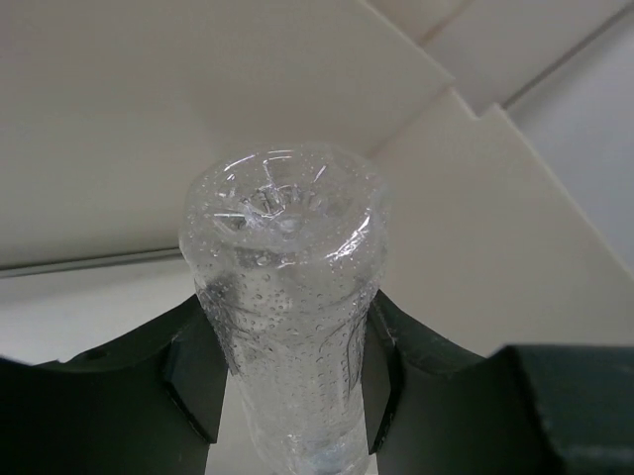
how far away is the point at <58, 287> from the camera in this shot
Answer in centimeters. Looks like 55.5 centimetres.
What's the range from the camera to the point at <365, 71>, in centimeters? It's about 53.9 centimetres away.
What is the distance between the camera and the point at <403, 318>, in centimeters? The camera is 10.0 centimetres from the point at <403, 318>.
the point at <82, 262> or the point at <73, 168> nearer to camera The point at <73, 168>, I think.
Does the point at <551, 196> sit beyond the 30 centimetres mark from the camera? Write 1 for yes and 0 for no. 1
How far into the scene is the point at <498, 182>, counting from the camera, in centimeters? Maybe 65.5 centimetres.
